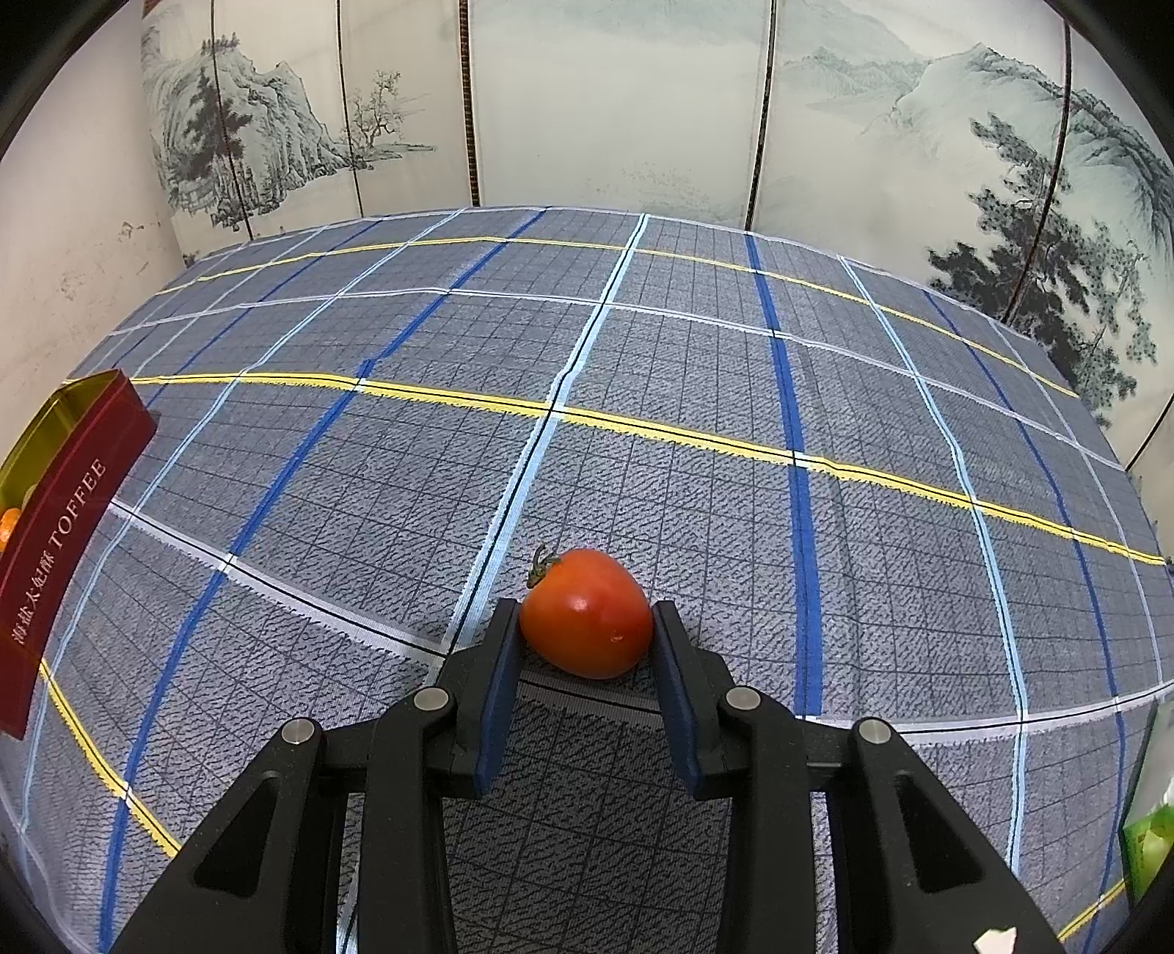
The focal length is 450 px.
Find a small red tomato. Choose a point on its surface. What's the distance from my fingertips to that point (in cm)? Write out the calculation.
Where the fingertips would meet: at (586, 622), depth ≈ 12.9 cm
Small red tomato: at (585, 617), depth ≈ 10.1 cm
Forward = object depth - fingertip depth = 10.1 - 12.9 = -2.8 cm
Right of the fingertips ≈ -0.1 cm
Down from the fingertips ≈ -0.9 cm
Distance = √(forward² + right² + down²) = √((-2.8)² + (-0.1)² + (-0.9)²) = 2.9 cm
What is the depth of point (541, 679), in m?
0.117
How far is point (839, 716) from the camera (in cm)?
10.6
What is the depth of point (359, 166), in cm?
79.2
